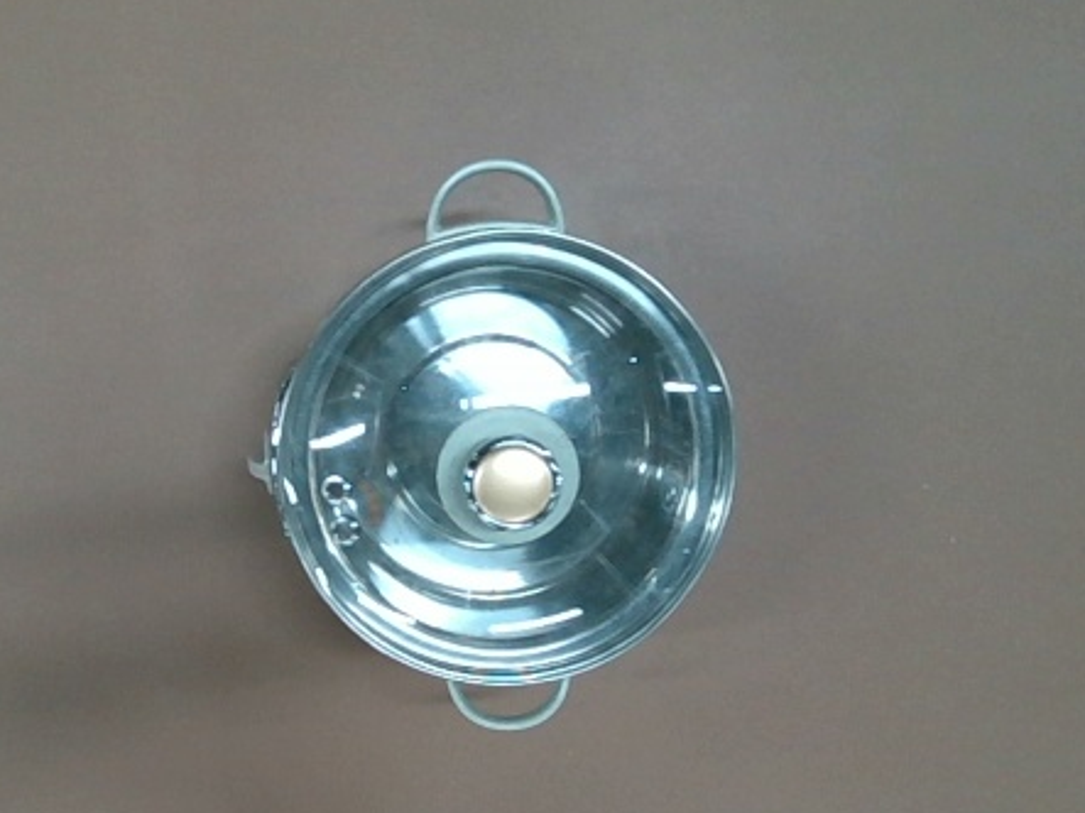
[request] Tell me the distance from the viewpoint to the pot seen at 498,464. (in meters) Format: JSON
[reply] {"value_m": 0.45}
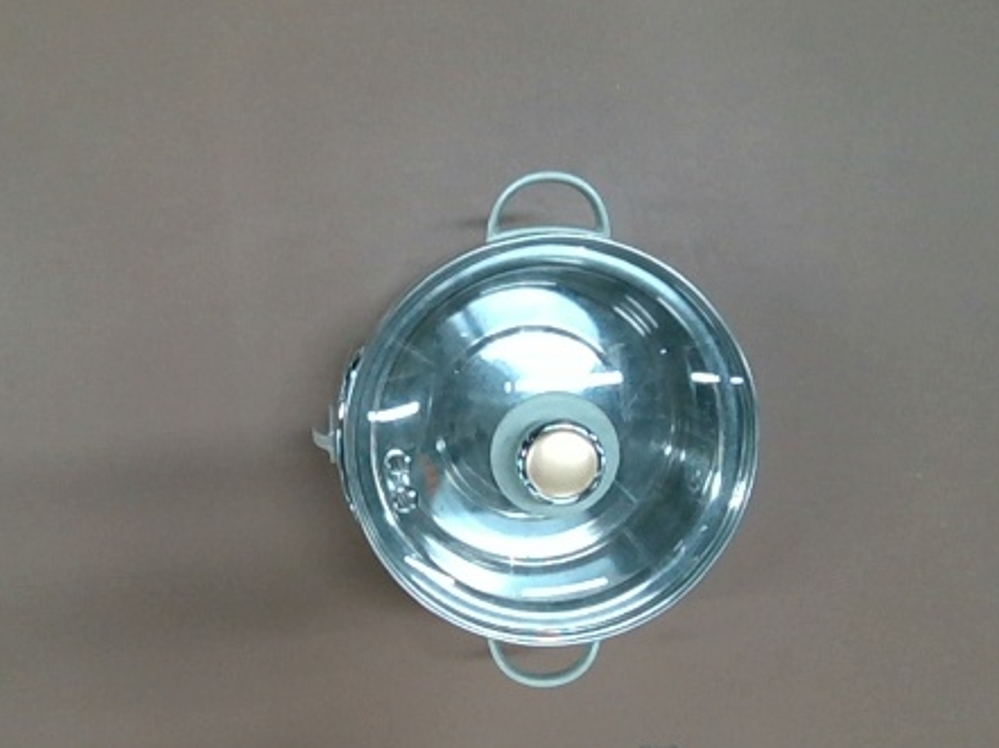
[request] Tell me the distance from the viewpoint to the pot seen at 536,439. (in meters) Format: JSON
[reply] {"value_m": 0.47}
